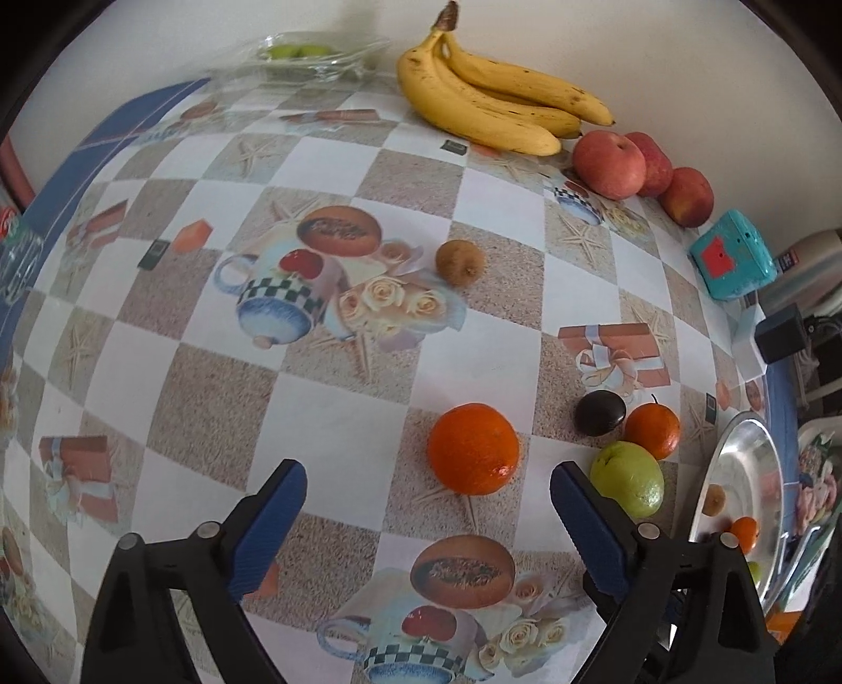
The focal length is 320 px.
I want to know how far the green fruit at x=627, y=473 is from the brown fruit at x=460, y=262. Use centimeters.
Answer: 13.6 centimeters
the orange at x=472, y=445 how wide
Use centimeters.
Answer: 3.7 centimeters
Which is closer to where the photo was taken from, the orange at x=472, y=445 or the brown fruit at x=460, y=262?
Answer: The orange
is the brown fruit at x=460, y=262 thinner than 4.1 centimeters across
Answer: Yes
